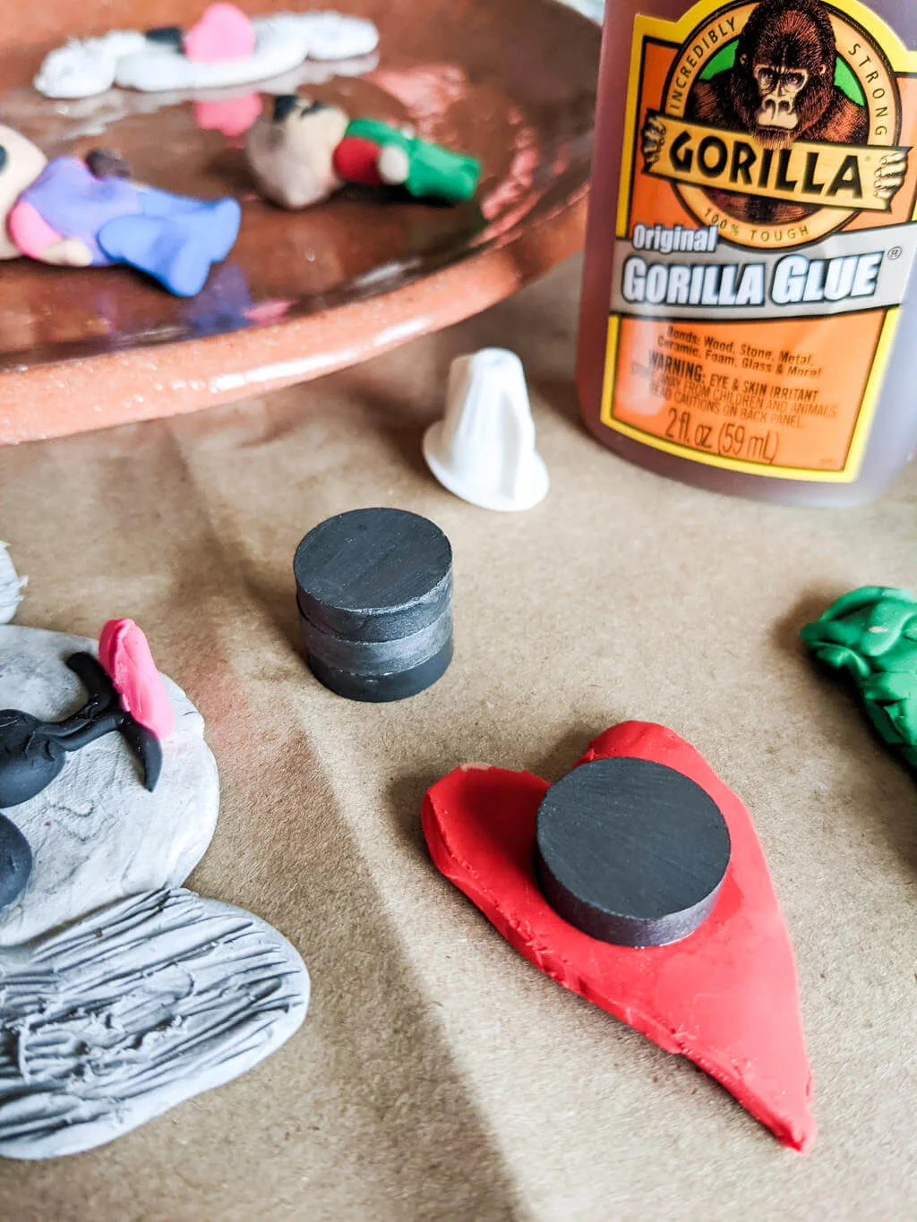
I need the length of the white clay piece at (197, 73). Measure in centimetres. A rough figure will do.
6cm
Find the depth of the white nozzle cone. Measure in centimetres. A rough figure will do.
19cm
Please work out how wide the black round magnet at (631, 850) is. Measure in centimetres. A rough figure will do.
2cm
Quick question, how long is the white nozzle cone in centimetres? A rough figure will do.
2cm
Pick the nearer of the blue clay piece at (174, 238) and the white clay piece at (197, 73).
the blue clay piece
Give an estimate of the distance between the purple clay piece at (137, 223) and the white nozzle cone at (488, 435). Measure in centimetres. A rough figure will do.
6cm
